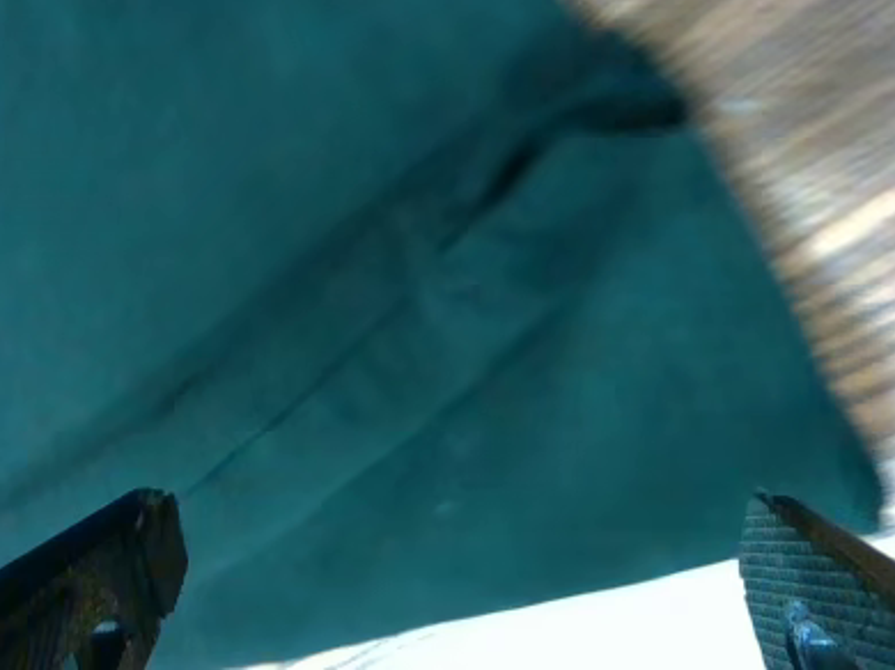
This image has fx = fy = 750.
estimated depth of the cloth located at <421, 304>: 6.4 inches.
